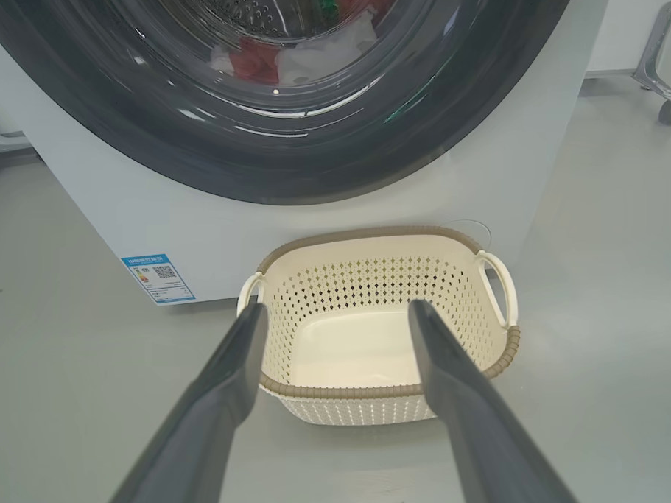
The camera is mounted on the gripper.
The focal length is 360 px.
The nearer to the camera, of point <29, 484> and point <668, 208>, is point <29, 484>.
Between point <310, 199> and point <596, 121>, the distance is 85.3 centimetres.
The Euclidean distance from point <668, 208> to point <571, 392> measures 45.6 centimetres.
